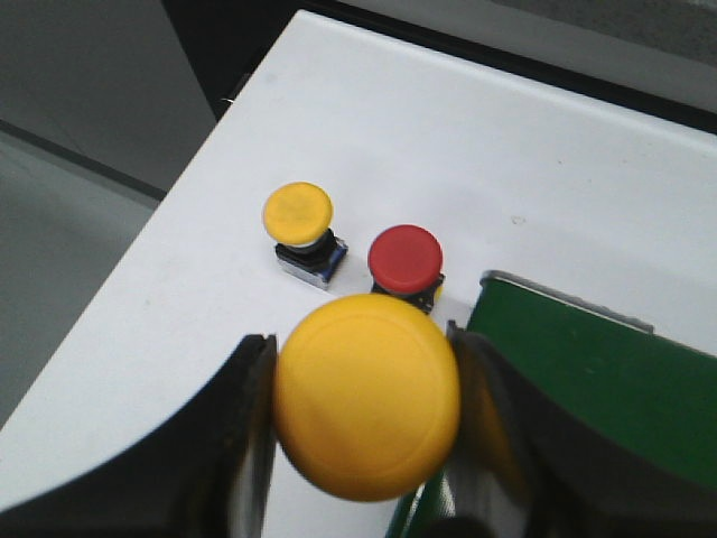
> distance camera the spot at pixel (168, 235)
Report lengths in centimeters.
The spot at pixel (168, 235) sits about 38 centimeters away.
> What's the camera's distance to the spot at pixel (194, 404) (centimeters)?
Maybe 9 centimeters.
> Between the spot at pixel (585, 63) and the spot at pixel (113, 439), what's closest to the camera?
The spot at pixel (113, 439) is nearer the lens.
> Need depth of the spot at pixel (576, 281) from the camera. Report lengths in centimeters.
It's 34 centimeters away.
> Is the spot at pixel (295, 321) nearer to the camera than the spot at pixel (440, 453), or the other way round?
That would be the spot at pixel (440, 453).
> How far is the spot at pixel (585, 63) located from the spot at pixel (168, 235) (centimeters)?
Roughly 31 centimeters.
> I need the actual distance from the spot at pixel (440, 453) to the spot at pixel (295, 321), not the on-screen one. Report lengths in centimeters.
The distance is about 25 centimeters.
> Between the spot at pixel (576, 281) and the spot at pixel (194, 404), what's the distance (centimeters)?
Estimated: 30 centimeters.
